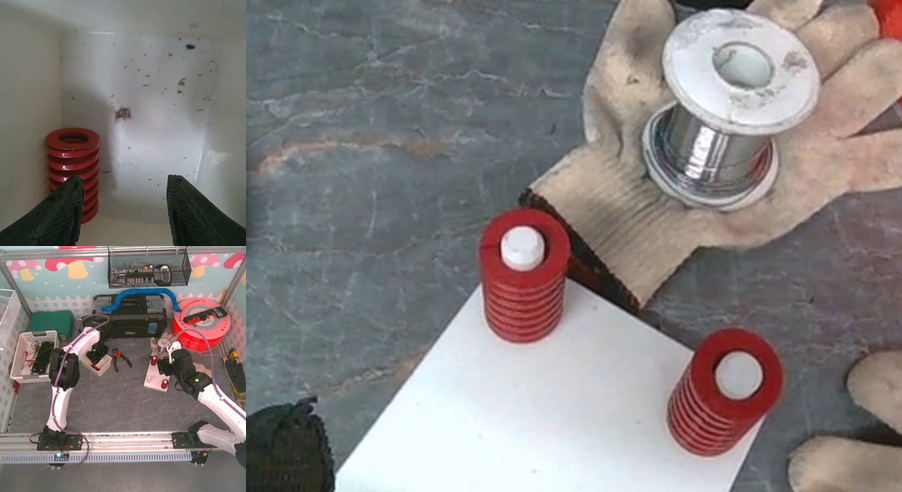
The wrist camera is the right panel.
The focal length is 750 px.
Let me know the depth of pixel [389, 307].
I'd say 12.1 in.

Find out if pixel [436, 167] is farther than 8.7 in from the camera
Yes

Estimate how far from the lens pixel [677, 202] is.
Estimated at 12.7 in.

